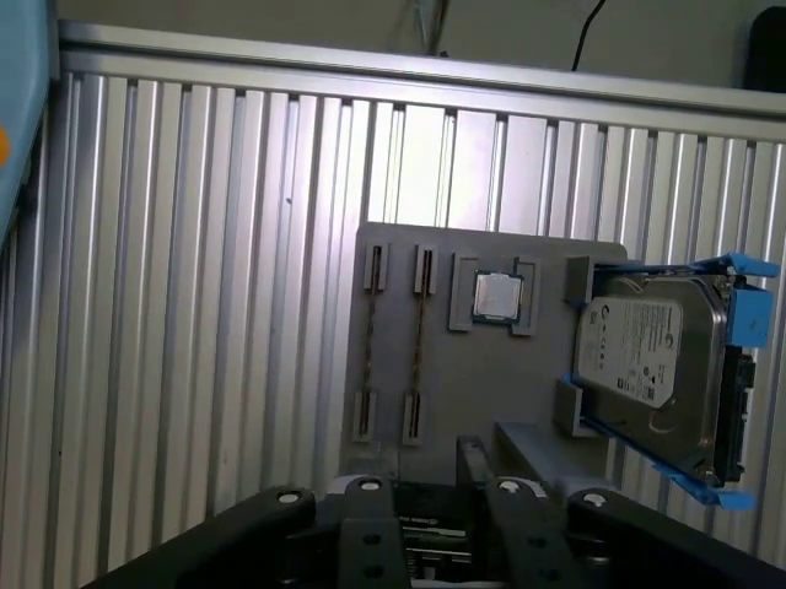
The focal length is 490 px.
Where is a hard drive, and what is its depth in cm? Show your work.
Position in the image: (645, 356)
Edges: (663, 275), (663, 461)
Size in the image = 461 - 275 = 186 px
True size ≈ 10.0 cm
Depth = focal length * true size / size in the image = 490 * 10.0 / 186 = 26.3 cm
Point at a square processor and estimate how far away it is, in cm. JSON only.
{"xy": [498, 296], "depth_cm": 35.4}
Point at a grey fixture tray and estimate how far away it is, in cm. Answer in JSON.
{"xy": [491, 393], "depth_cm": 36.8}
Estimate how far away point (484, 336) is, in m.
0.365
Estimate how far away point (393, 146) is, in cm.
36.5
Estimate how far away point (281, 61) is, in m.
0.358
